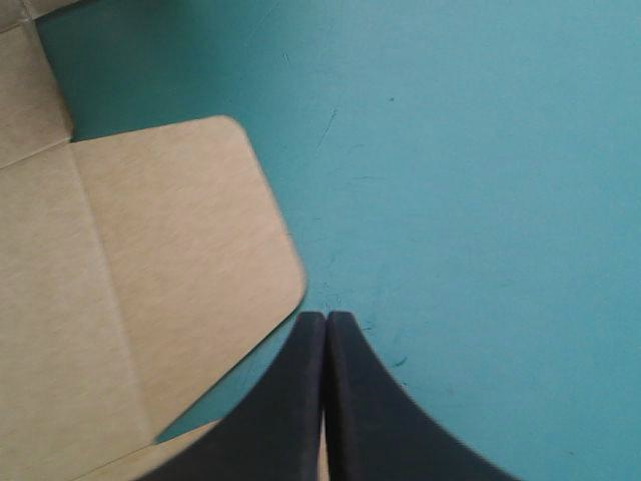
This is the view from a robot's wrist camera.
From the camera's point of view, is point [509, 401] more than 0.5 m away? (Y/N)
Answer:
N
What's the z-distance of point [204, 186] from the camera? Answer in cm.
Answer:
29.1 cm
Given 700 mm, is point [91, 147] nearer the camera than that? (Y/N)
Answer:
Y
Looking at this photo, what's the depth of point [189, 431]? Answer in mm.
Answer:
250 mm
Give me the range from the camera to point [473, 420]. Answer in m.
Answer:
0.247 m
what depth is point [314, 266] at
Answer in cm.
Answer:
27.5 cm
